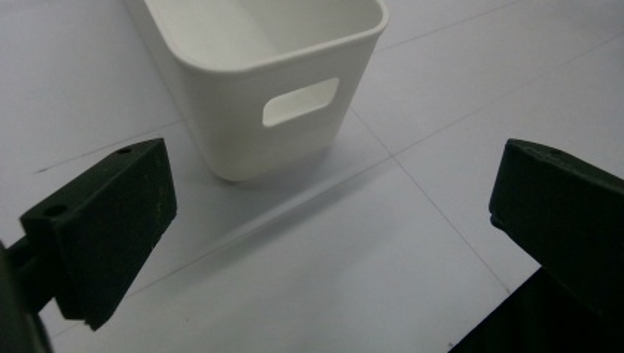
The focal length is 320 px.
What distance is the point at (196, 140) from the camera at?
A: 0.306 m B: 0.188 m
Answer: B
I want to know how far the point at (504, 249) is from the camera.
A: 0.111 m B: 0.195 m C: 0.063 m
Answer: B
Estimate the distance from the camera to the point at (587, 69).
A: 0.305 m B: 0.148 m
Answer: A
Is the point at (93, 86) out past 0.5 m from the camera?
A: No B: Yes
Answer: A
Calculate the distance from the point at (93, 86) to the point at (280, 258).
A: 0.364 m B: 0.177 m C: 0.254 m
Answer: B
Depth reading at the point at (390, 61)?
A: 0.274 m B: 0.570 m
Answer: A
What's the z-distance of the point at (218, 241) from the camera?
A: 0.272 m B: 0.425 m C: 0.174 m
Answer: C
How long would a straight line from the point at (587, 69) to the point at (504, 249) be?
A: 0.072 m B: 0.237 m C: 0.130 m
Answer: B
